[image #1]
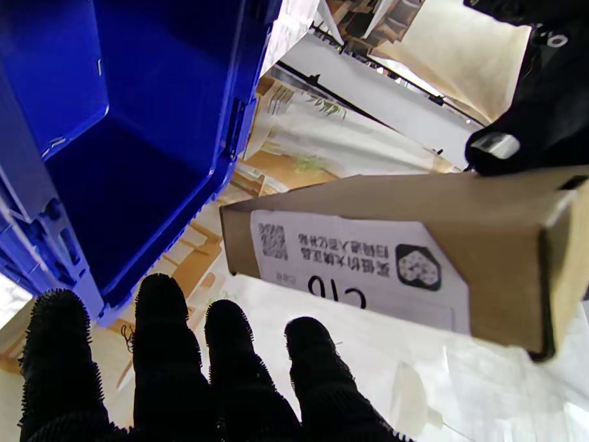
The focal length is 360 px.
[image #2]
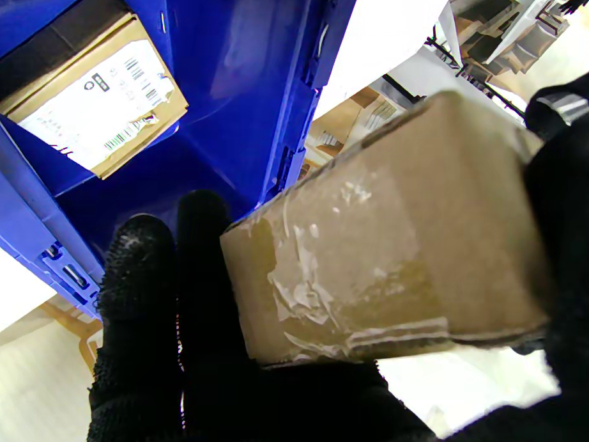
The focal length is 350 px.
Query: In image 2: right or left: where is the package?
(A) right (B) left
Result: B
